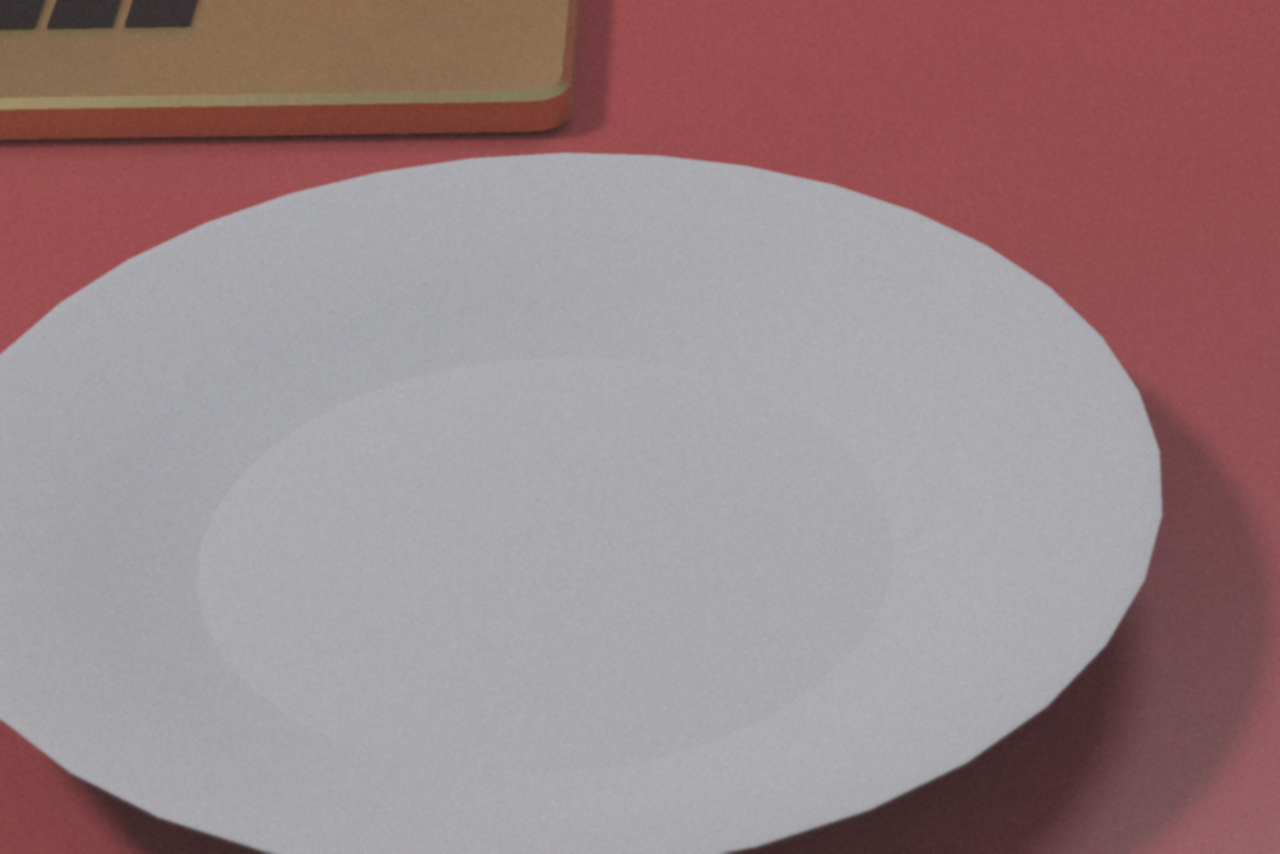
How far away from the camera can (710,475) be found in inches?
25.84

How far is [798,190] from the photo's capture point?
0.708 metres

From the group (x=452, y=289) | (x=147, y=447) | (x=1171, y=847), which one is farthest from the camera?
(x=452, y=289)

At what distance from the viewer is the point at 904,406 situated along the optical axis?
2.184 feet

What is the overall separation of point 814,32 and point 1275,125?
118mm

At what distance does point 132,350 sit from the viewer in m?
0.675

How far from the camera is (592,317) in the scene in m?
0.699

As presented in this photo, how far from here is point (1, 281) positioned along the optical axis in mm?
733

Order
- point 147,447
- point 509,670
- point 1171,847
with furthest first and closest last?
1. point 147,447
2. point 509,670
3. point 1171,847

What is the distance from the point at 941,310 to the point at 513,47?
0.160 m

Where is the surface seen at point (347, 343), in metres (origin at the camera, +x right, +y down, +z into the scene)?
(-0.061, -0.017, 0.692)

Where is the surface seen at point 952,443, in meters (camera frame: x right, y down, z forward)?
(0.062, 0.003, 0.653)

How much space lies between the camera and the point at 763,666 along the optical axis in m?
0.606

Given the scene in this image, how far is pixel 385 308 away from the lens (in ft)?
2.293

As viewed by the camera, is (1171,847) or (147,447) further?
(147,447)

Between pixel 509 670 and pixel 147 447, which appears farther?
pixel 147 447

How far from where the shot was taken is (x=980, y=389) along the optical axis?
66.0cm

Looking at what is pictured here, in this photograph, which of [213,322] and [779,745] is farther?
[213,322]

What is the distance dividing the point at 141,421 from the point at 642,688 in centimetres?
12.7

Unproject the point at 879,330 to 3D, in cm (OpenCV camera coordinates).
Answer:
(4.9, -2.0, 68.1)

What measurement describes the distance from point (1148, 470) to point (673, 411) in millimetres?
106

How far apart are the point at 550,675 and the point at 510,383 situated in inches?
3.83

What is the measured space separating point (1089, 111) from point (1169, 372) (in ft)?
0.367
